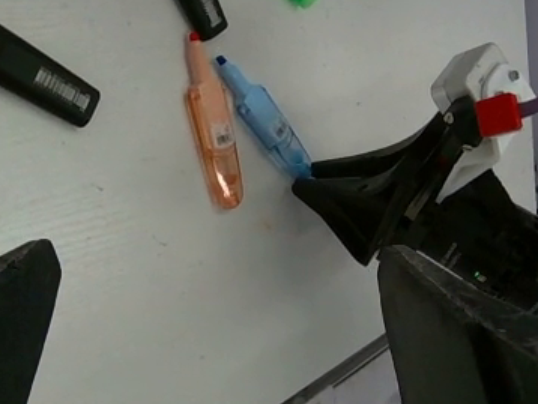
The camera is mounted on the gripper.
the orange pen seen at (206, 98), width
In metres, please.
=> I'd estimate 0.026 m.
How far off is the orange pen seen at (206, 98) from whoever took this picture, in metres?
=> It's 0.377 m away.
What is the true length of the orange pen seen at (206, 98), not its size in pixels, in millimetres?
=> 115 mm end to end.
